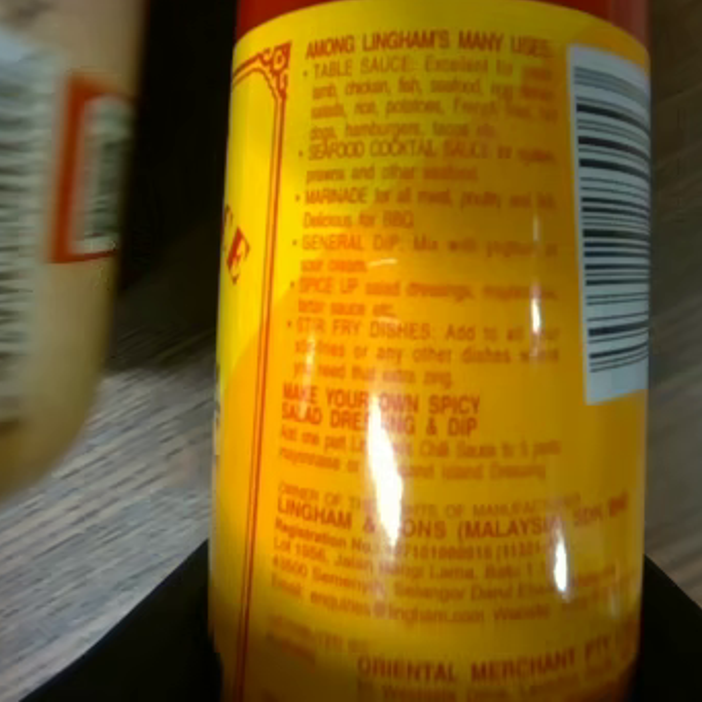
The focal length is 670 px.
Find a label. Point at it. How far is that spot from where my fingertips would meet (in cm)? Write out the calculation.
Where the fingertips would meet: pixel (408, 569), depth ≈ 9.5 cm
Label: pixel (429, 435), depth ≈ 5.5 cm
Ahead = object depth - fingertip depth = 5.5 - 9.5 = -4.0 cm
Right of the fingertips ≈ 0.2 cm
Down from the fingertips ≈ -2.5 cm
Total distance = √(ahead² + right² + down²) = √((-4.0)² + 0.2² + (-2.5)²) = 4.7 cm
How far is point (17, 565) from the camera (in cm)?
11.0
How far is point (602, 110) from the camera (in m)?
0.060
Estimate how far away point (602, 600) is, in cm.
6.0
